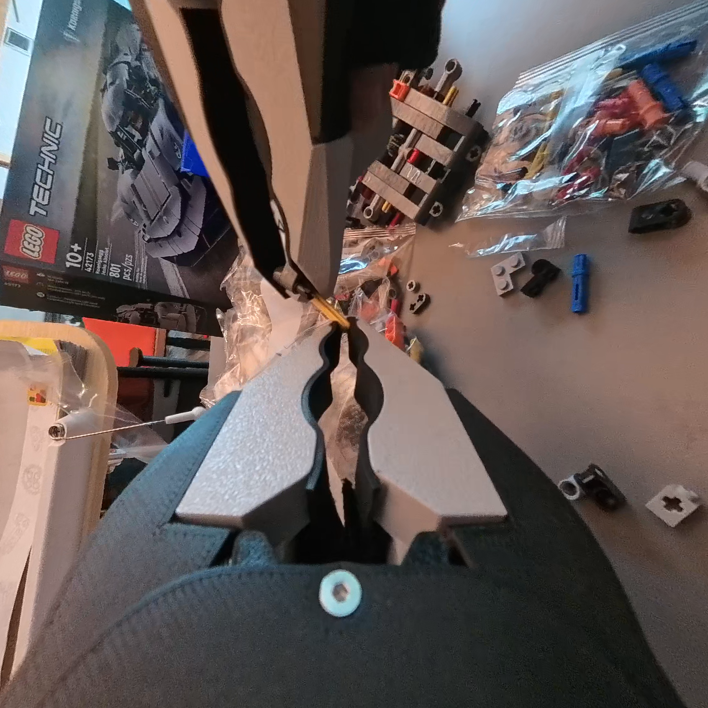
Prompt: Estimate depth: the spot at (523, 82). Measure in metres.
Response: 0.176 m

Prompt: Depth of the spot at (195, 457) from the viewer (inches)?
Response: 2.9 in

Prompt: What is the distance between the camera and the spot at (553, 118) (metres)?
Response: 0.157 m

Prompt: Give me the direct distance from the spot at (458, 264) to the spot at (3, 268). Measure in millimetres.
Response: 450 mm

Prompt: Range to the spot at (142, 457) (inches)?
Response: 10.2 in

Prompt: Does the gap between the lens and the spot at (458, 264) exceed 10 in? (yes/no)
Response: no

